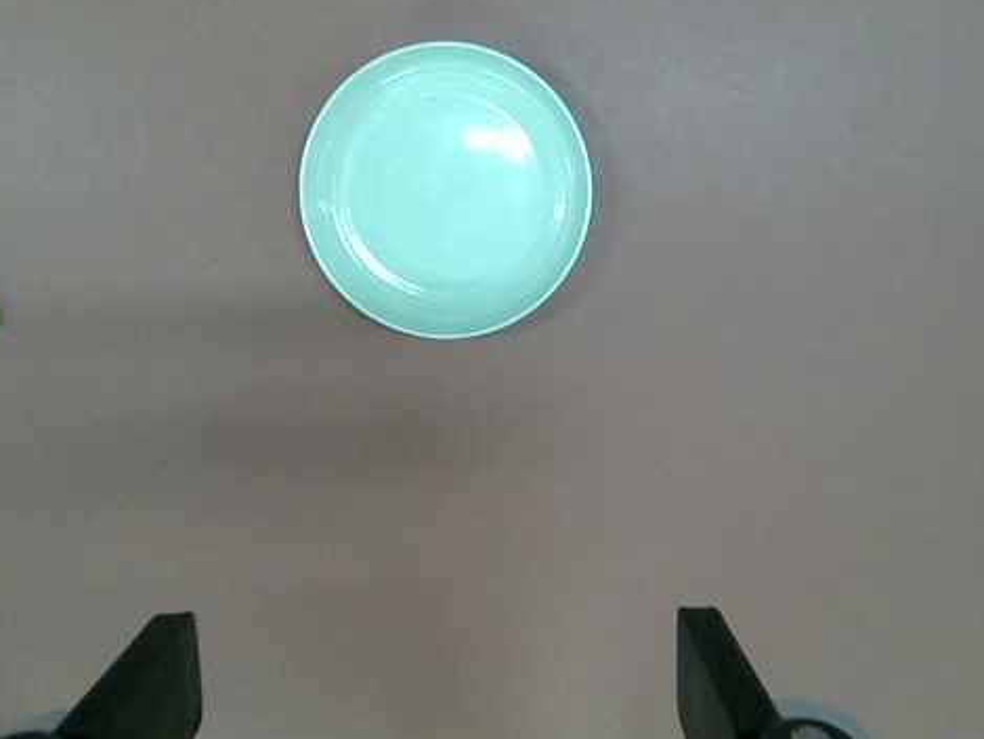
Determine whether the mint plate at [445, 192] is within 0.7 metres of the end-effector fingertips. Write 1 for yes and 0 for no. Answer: 1
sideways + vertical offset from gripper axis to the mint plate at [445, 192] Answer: 0.017 metres to the left and 0.107 metres up
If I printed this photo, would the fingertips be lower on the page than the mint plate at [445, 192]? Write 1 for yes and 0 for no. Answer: 1
